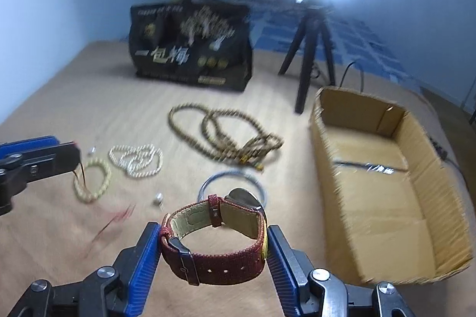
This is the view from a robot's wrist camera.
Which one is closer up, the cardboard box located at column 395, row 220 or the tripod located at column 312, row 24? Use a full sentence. From the camera's viewpoint, the closer of the cardboard box located at column 395, row 220 and the tripod located at column 312, row 24 is the cardboard box.
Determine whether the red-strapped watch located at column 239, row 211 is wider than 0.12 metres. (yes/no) no
